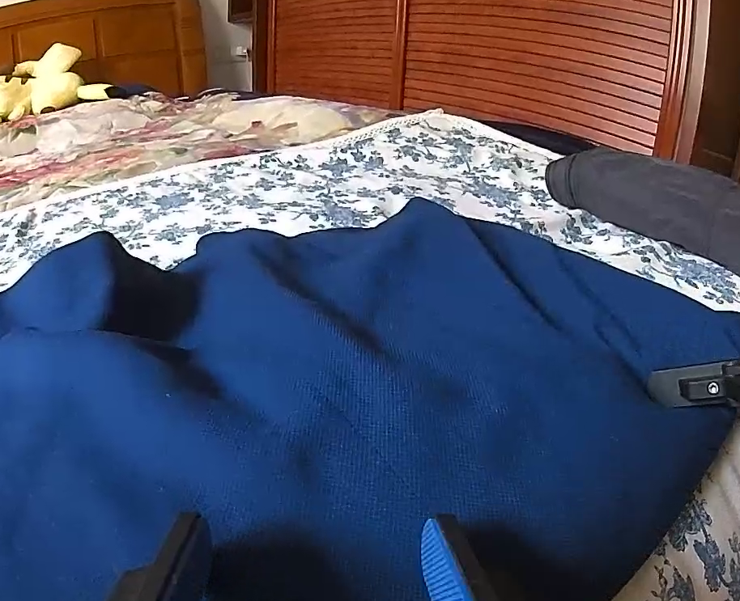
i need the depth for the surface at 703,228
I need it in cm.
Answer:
approximately 42.2 cm
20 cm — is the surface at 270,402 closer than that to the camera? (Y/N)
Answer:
Y
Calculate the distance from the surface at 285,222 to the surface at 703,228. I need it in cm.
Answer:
approximately 42.0 cm
